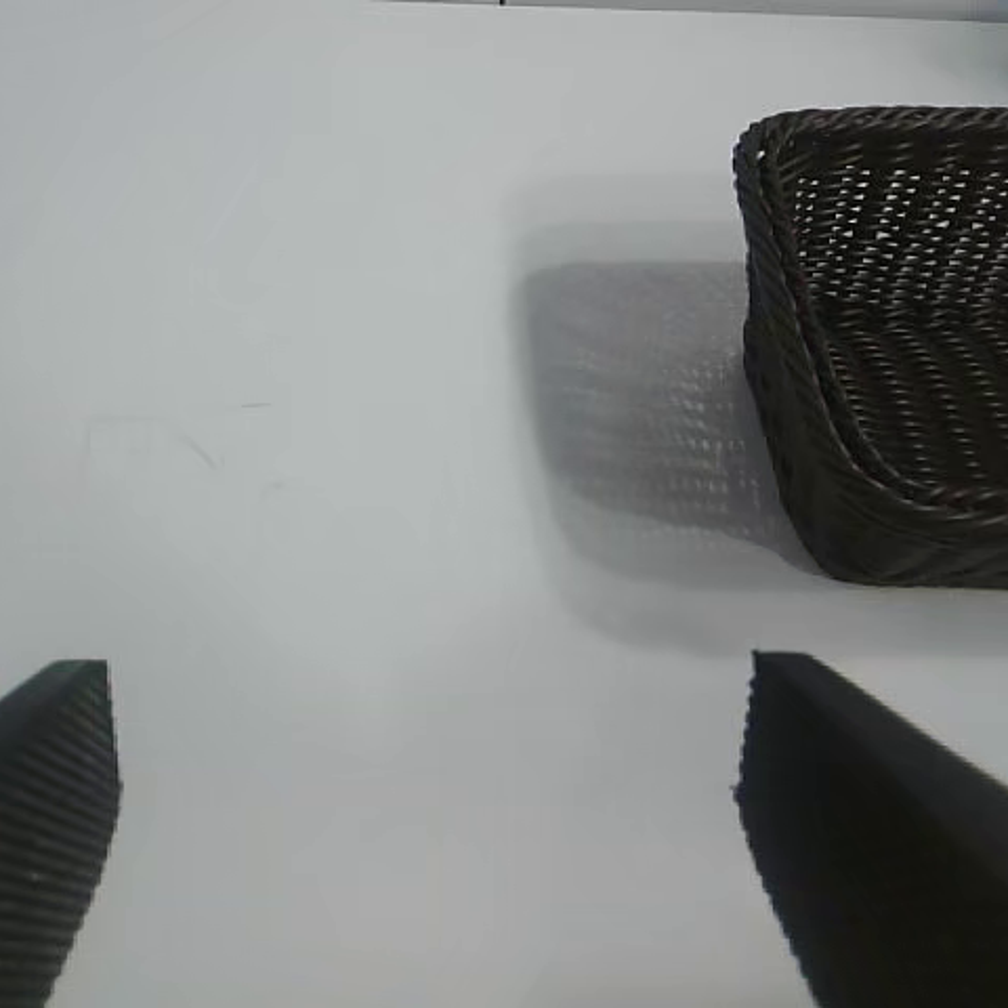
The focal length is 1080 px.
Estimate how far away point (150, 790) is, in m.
0.350
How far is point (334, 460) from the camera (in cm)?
43.8
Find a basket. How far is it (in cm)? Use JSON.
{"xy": [922, 324], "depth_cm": 49.3}
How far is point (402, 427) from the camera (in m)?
0.451
